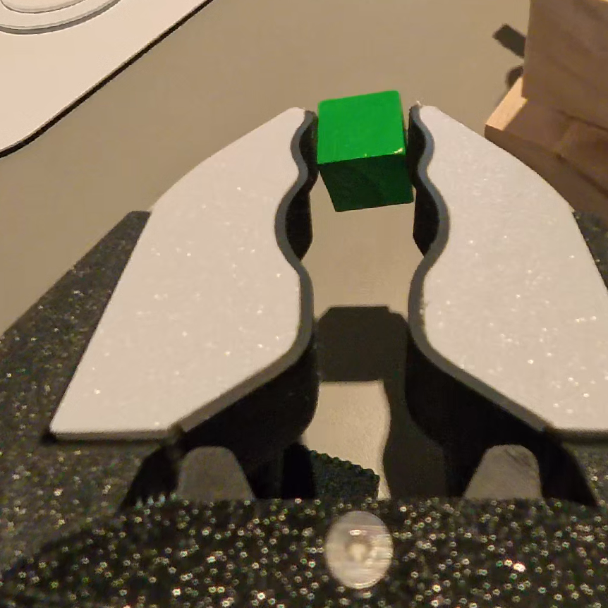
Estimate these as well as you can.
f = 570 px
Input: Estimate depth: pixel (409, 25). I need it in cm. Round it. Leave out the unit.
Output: 26
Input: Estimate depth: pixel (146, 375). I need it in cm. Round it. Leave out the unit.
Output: 8
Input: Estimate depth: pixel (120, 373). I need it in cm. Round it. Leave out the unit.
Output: 8
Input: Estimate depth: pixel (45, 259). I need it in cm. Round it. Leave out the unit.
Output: 23
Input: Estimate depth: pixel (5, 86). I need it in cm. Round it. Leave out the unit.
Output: 27
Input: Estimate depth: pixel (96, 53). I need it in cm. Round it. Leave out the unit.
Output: 28
